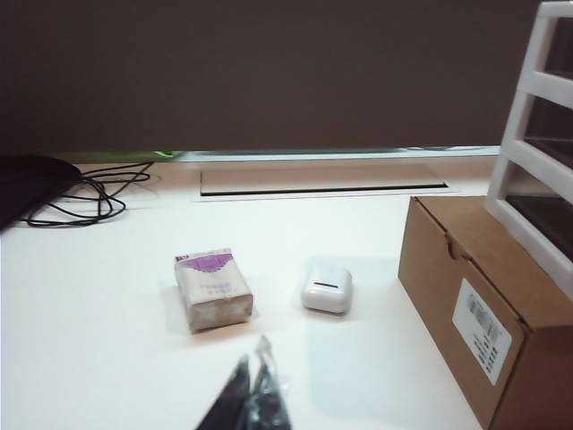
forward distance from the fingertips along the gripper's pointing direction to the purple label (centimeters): 19.9
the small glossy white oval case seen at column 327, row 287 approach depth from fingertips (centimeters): 21.1
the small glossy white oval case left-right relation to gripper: right
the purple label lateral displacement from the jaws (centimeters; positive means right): -6.0
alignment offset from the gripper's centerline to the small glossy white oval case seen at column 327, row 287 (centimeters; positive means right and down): (3.6, 14.3)
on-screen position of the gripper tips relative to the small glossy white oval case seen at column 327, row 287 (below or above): below
